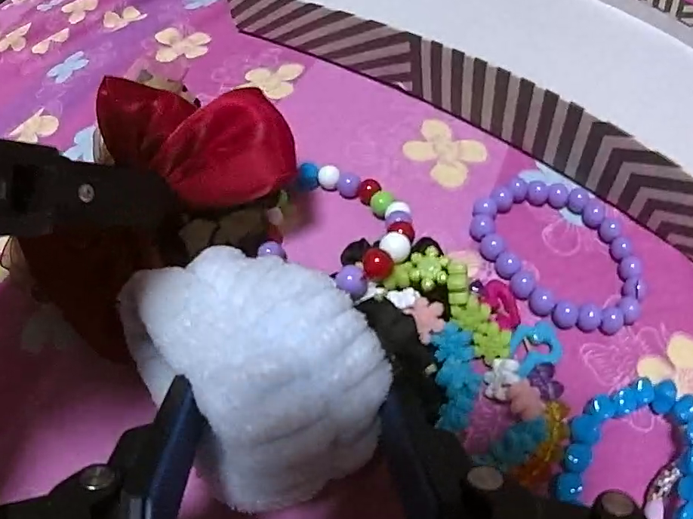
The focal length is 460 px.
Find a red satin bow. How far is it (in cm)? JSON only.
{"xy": [227, 154], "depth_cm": 14.4}
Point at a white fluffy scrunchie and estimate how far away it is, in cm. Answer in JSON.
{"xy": [290, 375], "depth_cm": 10.5}
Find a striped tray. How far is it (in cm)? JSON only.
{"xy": [475, 96], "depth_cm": 18.0}
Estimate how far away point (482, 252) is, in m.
0.157
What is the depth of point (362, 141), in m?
0.203
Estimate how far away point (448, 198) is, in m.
0.176
